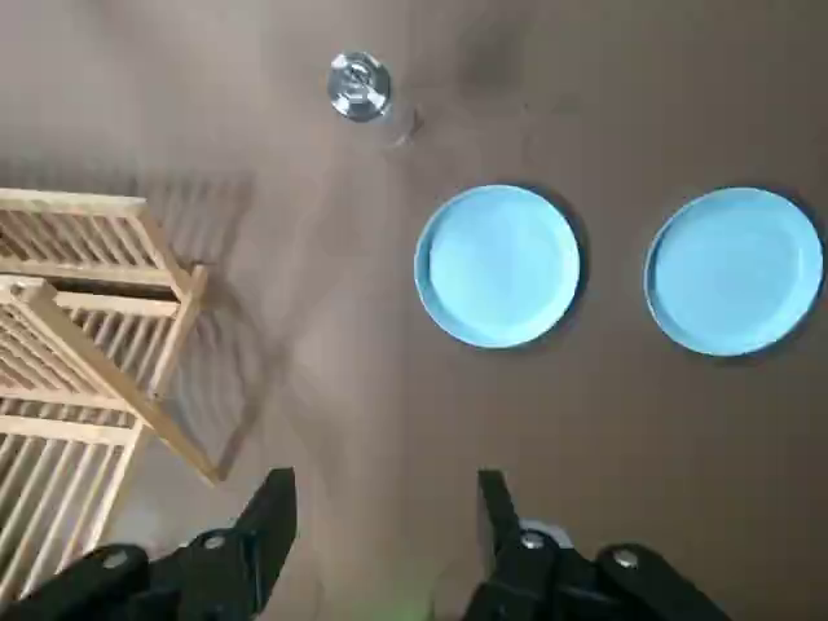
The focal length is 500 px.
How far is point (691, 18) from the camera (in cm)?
52.2
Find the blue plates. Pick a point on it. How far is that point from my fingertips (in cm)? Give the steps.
Where the fingertips would meet: pixel (388, 488), depth ≈ 15.6 cm
Blue plates: pixel (498, 264), depth ≈ 58.7 cm
Forward = object depth - fingertip depth = 58.7 - 15.6 = 43.1 cm
Right of the fingertips ≈ 10.6 cm
Down from the fingertips ≈ -11.1 cm
Distance = sqrt(forward^2 + right^2 + down^2) = sqrt(43.1^2 + 10.6^2 + (-11.1)^2) = 45.8 cm
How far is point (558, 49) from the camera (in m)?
0.541
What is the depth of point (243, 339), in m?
0.640
